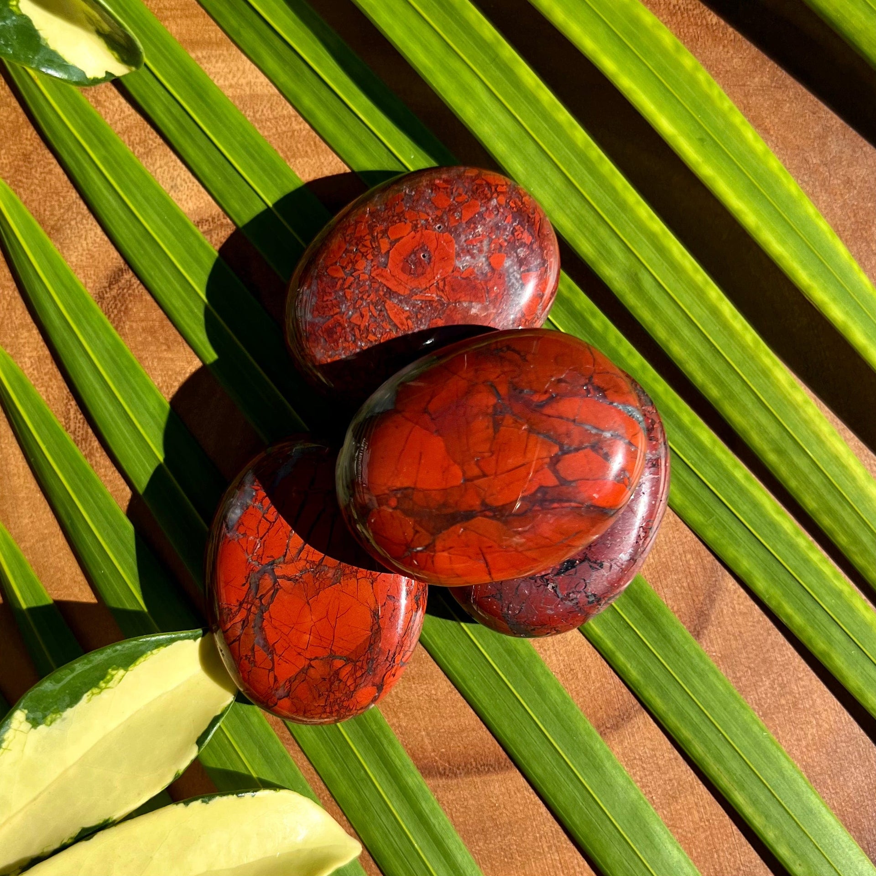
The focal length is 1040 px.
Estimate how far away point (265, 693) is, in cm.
23.3
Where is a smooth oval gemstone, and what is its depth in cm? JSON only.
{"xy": [492, 457], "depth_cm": 19.6}
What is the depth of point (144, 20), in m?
0.252
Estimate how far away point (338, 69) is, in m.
0.252
